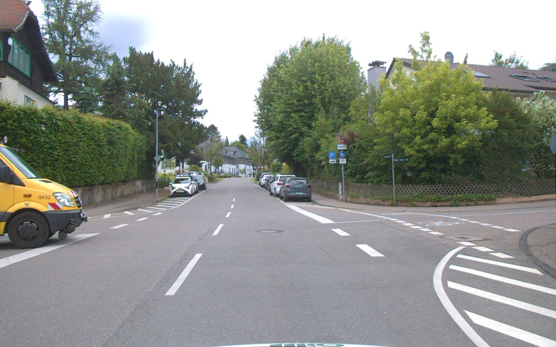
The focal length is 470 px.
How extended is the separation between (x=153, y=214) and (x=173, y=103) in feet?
77.7

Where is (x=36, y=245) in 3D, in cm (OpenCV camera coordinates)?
(-525, 152, 998)

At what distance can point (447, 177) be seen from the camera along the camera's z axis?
78.3 ft

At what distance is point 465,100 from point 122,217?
56.1ft

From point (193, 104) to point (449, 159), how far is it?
89.4 ft

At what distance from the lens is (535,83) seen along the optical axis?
1299 inches

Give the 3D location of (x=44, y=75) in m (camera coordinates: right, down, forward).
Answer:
(-16.59, -6.34, 32.62)

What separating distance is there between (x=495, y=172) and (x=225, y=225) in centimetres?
1562

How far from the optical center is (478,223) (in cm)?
1343

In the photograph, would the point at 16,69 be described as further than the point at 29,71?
No

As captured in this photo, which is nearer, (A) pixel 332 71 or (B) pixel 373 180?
(B) pixel 373 180

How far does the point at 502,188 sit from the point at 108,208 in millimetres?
20363

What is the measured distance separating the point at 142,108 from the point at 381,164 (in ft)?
71.0

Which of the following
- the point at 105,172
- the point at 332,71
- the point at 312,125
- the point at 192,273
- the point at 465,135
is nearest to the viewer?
the point at 192,273

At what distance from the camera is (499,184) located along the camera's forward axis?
77.6 feet

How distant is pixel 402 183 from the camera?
2725 centimetres

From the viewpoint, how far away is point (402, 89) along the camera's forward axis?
84.6 ft

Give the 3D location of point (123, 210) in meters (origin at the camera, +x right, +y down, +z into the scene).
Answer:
(-8.12, 1.94, 23.82)

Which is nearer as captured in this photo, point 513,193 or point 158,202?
point 513,193

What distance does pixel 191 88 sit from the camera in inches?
1814

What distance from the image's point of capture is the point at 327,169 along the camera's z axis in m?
34.6

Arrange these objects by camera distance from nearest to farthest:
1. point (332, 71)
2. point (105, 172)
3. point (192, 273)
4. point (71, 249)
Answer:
point (192, 273), point (71, 249), point (105, 172), point (332, 71)

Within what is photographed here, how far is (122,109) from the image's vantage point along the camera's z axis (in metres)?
35.6
